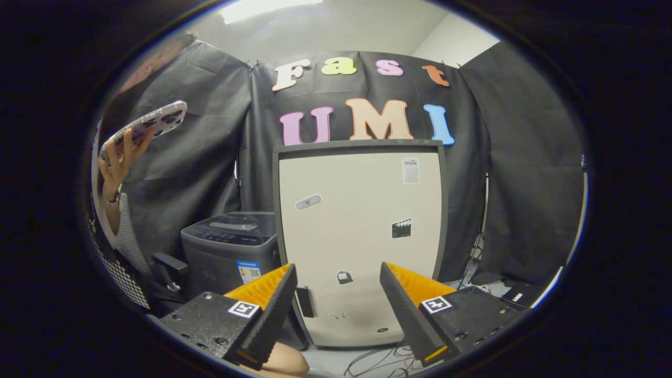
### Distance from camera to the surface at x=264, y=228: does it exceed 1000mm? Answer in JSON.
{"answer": false}

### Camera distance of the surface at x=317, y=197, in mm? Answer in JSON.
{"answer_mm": 334}

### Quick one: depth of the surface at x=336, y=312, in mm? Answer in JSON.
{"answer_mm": 340}

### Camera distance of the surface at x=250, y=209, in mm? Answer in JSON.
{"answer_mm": 820}

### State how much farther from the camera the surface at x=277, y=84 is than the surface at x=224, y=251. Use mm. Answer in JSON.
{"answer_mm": 449}

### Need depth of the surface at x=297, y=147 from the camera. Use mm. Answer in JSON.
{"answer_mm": 328}

